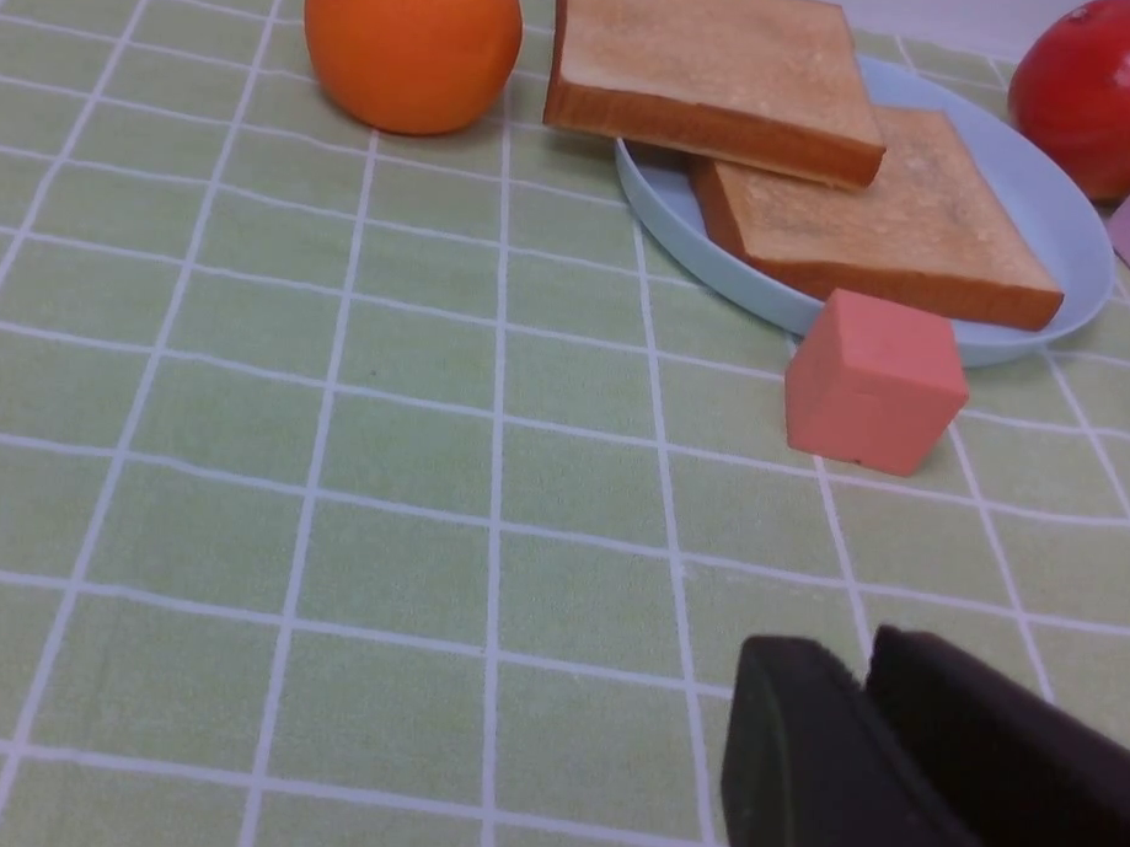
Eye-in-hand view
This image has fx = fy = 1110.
To pick up the salmon cube, how wide is it across in cm? 4.9 centimetres
From the camera, how far is the salmon cube in cm? 30.3 centimetres
